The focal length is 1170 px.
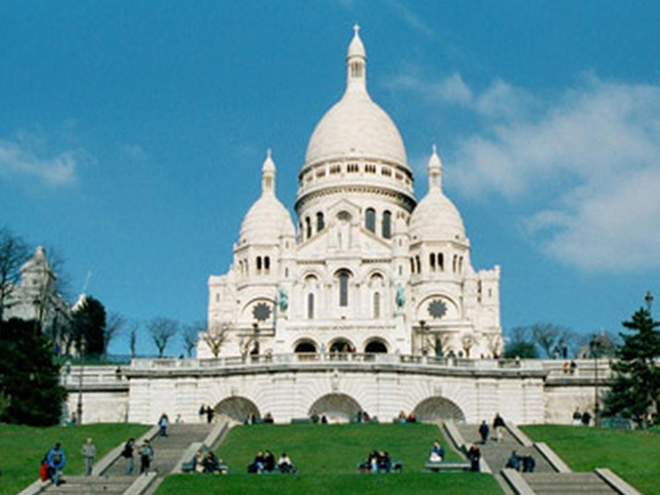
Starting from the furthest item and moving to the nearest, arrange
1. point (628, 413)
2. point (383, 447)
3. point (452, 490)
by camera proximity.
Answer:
1. point (628, 413)
2. point (383, 447)
3. point (452, 490)

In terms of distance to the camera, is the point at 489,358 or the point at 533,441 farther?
the point at 489,358

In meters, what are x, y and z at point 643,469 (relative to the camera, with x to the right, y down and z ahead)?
(11.21, 7.94, 41.76)

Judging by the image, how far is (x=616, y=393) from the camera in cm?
6602

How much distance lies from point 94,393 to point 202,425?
1732 cm

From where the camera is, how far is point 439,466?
39837 millimetres

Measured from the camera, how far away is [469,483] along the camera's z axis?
36425 millimetres

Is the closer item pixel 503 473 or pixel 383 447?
pixel 503 473

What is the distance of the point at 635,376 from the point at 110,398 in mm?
30091

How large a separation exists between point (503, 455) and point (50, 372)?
26.0 meters

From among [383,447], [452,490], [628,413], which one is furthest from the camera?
[628,413]

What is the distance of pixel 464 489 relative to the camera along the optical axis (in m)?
35.5

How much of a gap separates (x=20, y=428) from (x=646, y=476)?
2934 centimetres

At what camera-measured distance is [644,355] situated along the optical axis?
64756mm

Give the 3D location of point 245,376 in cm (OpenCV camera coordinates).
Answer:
(-470, 714, 6493)

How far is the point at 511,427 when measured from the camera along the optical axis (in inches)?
2030

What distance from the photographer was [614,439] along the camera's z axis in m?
48.3

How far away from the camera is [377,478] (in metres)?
36.9

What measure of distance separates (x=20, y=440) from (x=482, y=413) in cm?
2666

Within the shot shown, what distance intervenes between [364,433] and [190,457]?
10.0m

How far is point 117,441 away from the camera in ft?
162

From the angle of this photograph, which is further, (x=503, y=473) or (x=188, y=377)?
(x=188, y=377)

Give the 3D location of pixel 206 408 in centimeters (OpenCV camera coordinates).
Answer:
(-678, 880, 6433)
